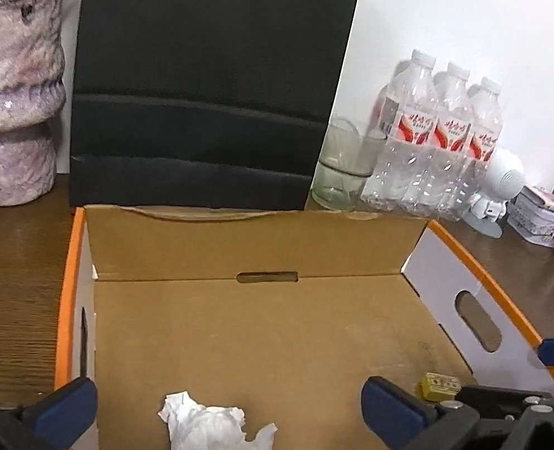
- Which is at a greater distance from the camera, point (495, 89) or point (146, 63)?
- point (495, 89)
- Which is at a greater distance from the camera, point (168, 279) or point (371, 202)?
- point (371, 202)
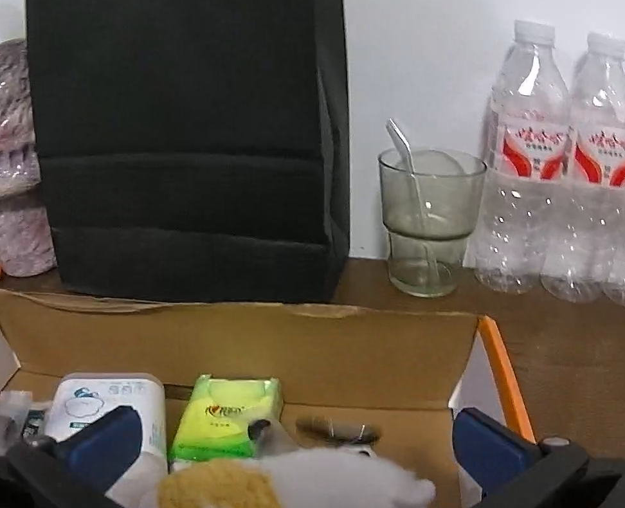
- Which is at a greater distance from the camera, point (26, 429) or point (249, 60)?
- point (249, 60)
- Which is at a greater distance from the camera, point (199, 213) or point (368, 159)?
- point (368, 159)
